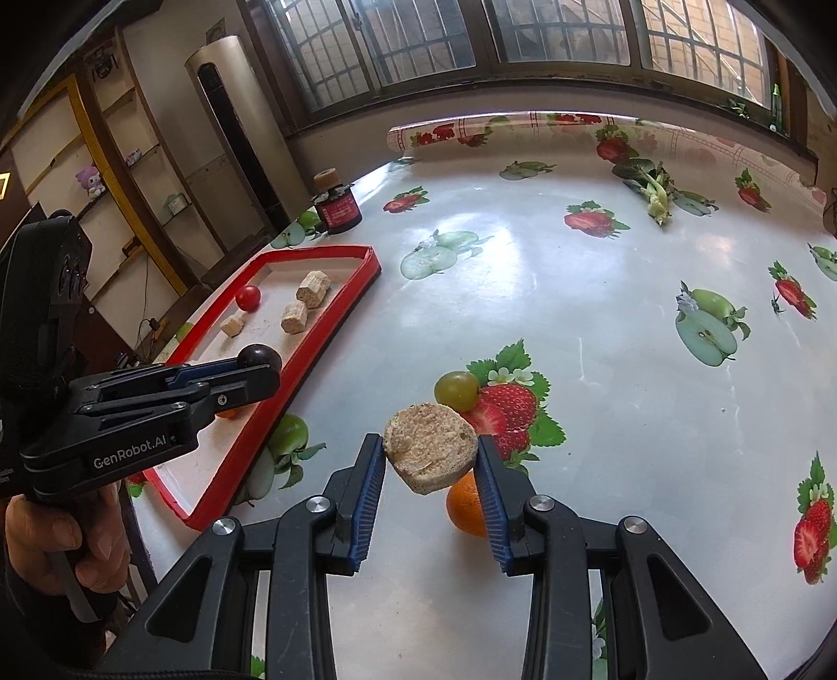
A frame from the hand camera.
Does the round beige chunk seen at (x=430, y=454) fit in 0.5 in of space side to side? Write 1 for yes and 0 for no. 0
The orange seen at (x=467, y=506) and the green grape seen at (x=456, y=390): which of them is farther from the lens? Between the green grape seen at (x=456, y=390) and the orange seen at (x=467, y=506), the one that lies farther from the camera is the green grape.
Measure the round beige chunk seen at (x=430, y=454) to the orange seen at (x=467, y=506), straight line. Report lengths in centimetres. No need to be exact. Taking depth into account, the round beige chunk seen at (x=430, y=454) and the orange seen at (x=467, y=506) are 5 cm apart.
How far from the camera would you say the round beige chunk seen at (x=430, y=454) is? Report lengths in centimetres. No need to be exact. The distance between the lens and the round beige chunk seen at (x=430, y=454) is 11 cm.
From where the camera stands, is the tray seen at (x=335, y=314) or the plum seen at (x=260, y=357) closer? Between the tray seen at (x=335, y=314) and the plum seen at (x=260, y=357), the one that comes first in depth is the plum.
